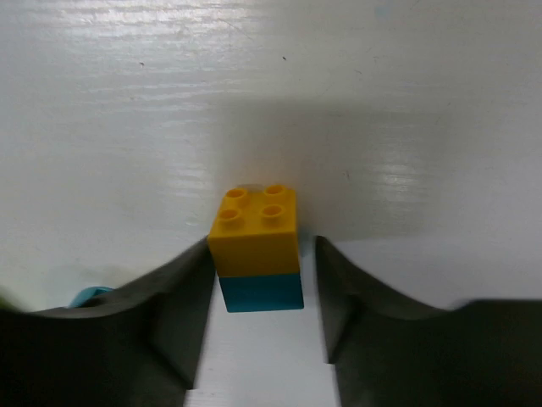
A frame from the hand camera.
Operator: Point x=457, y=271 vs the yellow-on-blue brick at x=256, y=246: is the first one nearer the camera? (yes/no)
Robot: No
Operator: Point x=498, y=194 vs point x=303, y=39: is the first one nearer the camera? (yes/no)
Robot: No
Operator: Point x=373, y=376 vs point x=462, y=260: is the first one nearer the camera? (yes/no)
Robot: Yes
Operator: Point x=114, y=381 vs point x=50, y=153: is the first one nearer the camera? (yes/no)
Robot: Yes
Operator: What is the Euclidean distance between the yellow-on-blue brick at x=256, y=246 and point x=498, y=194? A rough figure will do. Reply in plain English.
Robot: Somewhere around 4 inches.
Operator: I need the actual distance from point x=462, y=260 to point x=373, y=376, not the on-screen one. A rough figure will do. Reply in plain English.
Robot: Around 5 inches, point to point.
